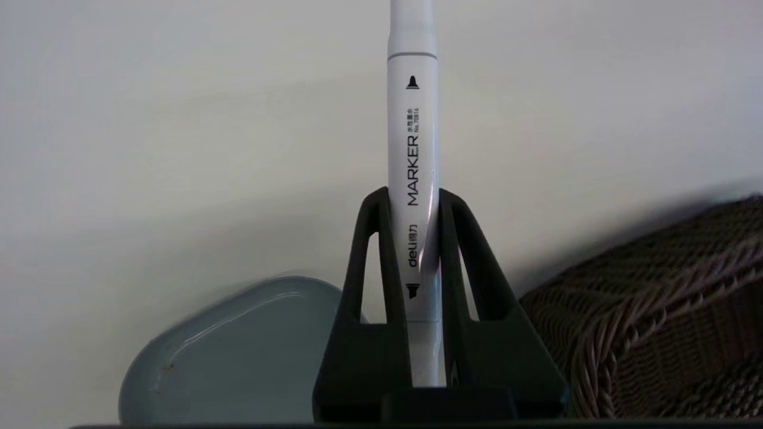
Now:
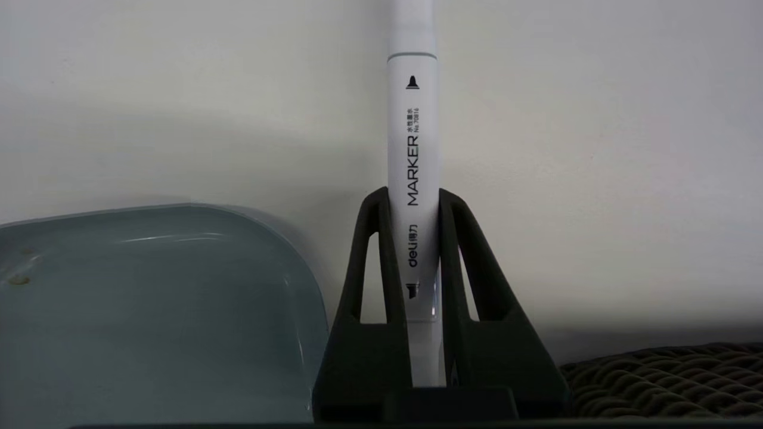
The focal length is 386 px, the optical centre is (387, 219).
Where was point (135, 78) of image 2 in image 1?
[200, 215]
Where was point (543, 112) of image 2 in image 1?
[455, 146]
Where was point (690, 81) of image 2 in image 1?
[539, 94]
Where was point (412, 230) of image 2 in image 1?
moved
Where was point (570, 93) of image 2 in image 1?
[467, 128]
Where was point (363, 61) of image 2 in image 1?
[334, 155]
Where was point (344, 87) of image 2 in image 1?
[328, 175]
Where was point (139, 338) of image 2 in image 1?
[255, 374]
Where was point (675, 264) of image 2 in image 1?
[571, 209]
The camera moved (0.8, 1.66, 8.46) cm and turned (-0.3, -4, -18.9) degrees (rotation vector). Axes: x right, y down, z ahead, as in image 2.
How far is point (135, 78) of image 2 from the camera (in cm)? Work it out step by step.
In image 1: (200, 215)
Lens distortion: small
Without the rotation = (200, 215) rotated by (0.3, 4, 18.9) degrees = (243, 159)
Parallax in x = 243 - 135 = 108 px
Pixels from centre = 243 - 387 = -144 px
Depth = (focal length * move right - pixels from centre * move ahead) / parallax = (386 * 0.8 - (-144) * 8.46) / 108 = (308.8 - (-1218.24)) / 108 = 1527.04 / 108 = 14.1 cm
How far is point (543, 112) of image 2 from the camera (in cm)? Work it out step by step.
In image 1: (455, 146)
Lens distortion: small
Without the rotation = (455, 146) rotated by (0.3, 4, 18.9) degrees = (504, 174)
Parallax in y = 174 - 112 = 62 px
Pixels from centre = 174 - 219 = -45 px
Depth = (focal length * move down - pixels from centre * move ahead) / parallax = (386 * 1.66 - (-45) * 8.46) / 62 = (640.76 - (-380.7)) / 62 = 1021.46 / 62 = 16.5 cm
